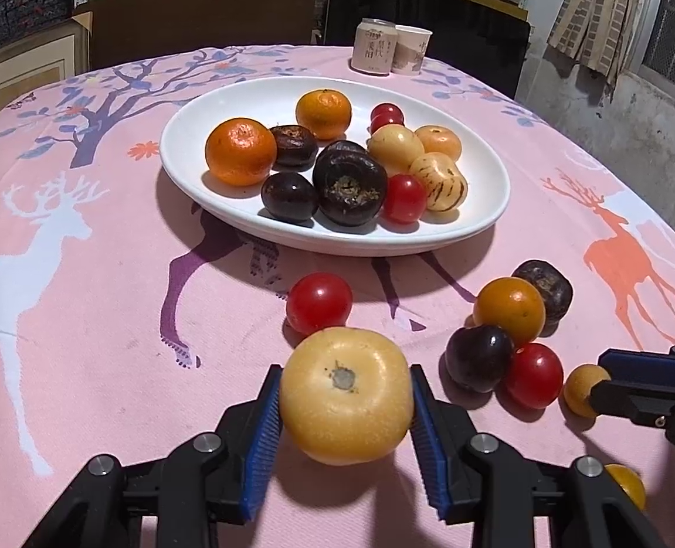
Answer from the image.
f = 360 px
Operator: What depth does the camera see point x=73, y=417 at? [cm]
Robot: Around 11.4 cm
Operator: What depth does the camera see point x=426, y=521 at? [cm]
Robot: Around 11.1 cm
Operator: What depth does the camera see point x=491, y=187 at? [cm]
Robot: Around 24.4 cm
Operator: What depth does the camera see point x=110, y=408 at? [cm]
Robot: Around 12.2 cm
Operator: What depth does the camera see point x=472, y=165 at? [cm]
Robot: Around 27.6 cm
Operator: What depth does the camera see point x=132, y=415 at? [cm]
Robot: Around 12.3 cm
